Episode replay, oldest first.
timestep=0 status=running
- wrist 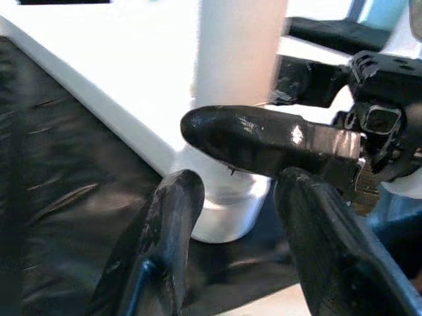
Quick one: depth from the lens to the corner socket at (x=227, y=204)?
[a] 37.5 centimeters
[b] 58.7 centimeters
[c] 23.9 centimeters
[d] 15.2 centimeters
[d]
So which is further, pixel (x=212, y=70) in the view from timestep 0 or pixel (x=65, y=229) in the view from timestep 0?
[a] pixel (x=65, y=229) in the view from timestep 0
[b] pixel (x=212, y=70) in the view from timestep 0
[a]
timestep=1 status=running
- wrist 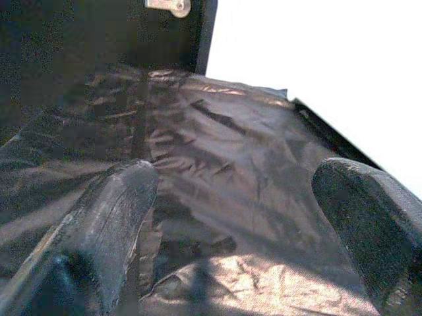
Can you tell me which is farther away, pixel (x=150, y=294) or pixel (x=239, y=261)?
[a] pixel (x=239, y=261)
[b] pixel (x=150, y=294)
[a]
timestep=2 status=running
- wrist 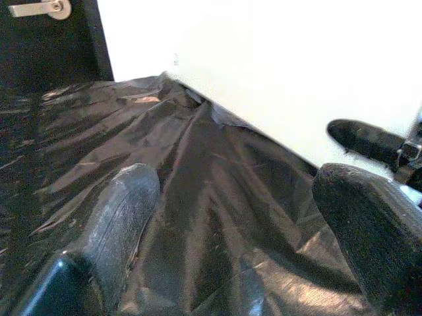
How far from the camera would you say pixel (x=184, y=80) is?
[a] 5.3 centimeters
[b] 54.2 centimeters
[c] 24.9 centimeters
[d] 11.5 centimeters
[b]
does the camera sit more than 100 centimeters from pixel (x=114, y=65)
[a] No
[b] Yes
[a]
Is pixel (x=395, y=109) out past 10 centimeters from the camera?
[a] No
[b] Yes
[b]
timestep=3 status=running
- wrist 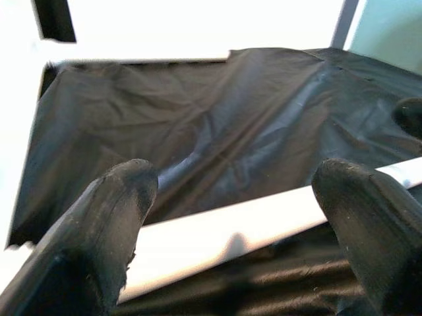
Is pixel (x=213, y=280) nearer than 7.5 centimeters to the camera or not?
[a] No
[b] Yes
[a]
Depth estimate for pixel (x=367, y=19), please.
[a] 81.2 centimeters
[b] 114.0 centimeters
[a]
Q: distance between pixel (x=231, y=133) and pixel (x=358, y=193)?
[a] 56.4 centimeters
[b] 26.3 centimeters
[b]
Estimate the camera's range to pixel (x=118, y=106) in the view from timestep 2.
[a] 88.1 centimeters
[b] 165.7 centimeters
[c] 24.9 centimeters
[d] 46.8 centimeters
[d]
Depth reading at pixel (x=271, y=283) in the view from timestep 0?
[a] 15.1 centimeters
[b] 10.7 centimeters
[a]
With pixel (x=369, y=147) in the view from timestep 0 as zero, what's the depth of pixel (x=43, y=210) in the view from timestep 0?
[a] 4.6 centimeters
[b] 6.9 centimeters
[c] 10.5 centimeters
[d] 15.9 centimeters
[a]
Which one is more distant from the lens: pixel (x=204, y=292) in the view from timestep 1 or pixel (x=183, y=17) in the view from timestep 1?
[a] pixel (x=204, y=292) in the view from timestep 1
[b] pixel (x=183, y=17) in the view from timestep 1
[b]
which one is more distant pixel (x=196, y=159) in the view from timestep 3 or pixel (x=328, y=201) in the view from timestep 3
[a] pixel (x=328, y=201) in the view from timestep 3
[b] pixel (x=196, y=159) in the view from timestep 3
[b]
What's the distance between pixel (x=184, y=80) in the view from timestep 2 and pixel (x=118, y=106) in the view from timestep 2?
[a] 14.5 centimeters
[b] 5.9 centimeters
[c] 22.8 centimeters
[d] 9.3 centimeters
[a]
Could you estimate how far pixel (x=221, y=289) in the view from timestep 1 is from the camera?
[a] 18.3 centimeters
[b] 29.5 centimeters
[a]
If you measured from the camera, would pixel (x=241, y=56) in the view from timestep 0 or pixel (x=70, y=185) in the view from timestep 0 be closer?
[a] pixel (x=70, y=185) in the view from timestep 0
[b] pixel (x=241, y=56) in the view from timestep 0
[b]
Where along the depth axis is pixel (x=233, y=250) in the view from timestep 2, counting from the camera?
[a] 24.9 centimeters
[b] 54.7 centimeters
[a]
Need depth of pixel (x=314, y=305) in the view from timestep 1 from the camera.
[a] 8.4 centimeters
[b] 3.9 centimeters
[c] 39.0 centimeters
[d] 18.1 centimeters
[d]
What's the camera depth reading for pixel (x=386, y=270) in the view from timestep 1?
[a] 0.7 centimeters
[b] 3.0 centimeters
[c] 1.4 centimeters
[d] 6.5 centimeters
[d]
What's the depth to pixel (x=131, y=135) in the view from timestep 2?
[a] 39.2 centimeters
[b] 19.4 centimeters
[a]
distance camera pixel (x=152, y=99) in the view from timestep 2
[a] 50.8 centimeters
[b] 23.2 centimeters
[a]
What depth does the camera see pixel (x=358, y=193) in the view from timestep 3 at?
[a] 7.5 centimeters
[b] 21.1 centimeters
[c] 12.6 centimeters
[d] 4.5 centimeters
[a]
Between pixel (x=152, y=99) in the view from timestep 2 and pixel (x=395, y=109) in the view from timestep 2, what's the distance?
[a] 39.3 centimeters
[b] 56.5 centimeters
[a]
